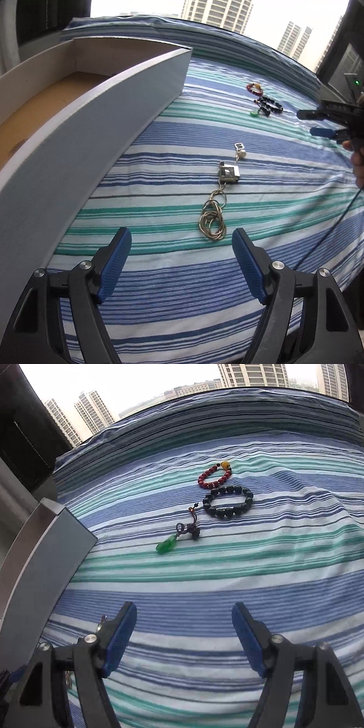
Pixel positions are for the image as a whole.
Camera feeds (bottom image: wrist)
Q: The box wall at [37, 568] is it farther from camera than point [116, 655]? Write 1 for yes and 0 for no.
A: 1
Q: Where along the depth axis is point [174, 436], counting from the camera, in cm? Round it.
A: Roughly 43 cm.
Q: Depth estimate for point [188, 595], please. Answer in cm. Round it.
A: Roughly 20 cm.
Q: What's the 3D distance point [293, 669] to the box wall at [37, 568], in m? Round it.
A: Roughly 0.34 m.
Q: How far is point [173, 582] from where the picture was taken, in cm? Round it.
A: Roughly 21 cm.
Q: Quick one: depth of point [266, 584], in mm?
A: Roughly 171 mm.
